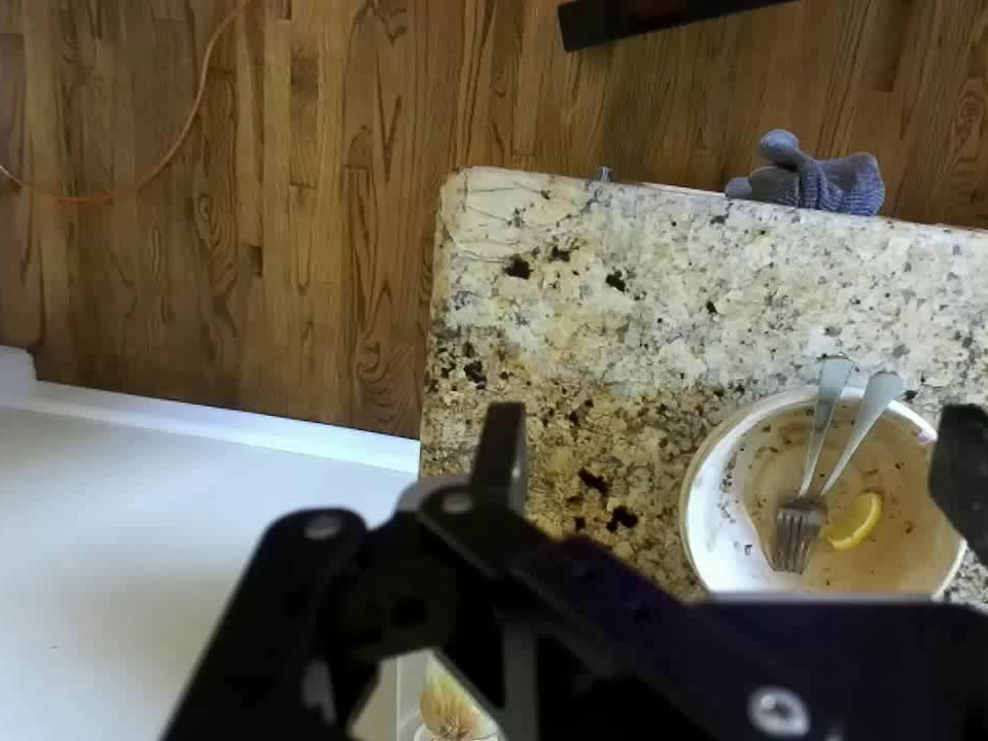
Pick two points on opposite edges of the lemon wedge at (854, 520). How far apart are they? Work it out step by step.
Actual span ≈ 5.6 cm
Edge pixels: (831, 544), (879, 496)
Span in the image = √((879 - 831)² + (544 - 496)²) = 68 px
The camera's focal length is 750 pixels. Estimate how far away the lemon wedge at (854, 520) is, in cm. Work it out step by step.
Depth = focal length · actual span / span in the image = 750 · 5.6 / 68 = 61.8 cm
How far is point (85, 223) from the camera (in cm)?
166.7
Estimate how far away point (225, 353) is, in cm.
169.4
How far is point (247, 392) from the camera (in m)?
1.711
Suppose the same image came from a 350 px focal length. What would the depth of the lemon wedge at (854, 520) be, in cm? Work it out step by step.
Depth = focal length · actual span / span in the image = 350 · 5.6 / 68 = 28.8 cm
